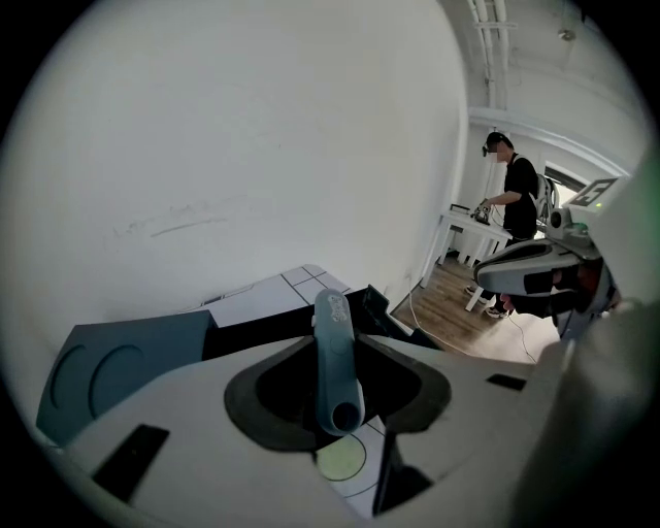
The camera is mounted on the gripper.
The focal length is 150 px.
<question>What distance separates point [301, 137] from the camera? Tell me briefly.</question>
<answer>Close to 218 mm.</answer>
<question>Measure point [388, 200] to point [248, 135], straight line. Tell me briefly.</question>
<answer>Just about 425 mm.</answer>
<question>How far apart are point [386, 257] and point [322, 132] in real space, point to point? Tell me briefly.</question>
<answer>Looks like 497 mm.</answer>
<question>how far away is point [248, 135] from the camera in this shot
Tell me briefly.</question>
<answer>168 mm.</answer>
<question>Which one is deeper in the image, point [388, 200] or point [438, 304]? Tell me briefly.</question>
<answer>The farther one is point [438, 304].</answer>
<question>I'm trying to figure out if point [386, 257] or point [322, 132] is closer to the camera. Which? Tell me briefly.</question>
<answer>Point [322, 132] is nearer.</answer>
<question>How far off is point [426, 321] from whoever took this picture? Tell me briefly.</question>
<answer>1110 mm from the camera.</answer>
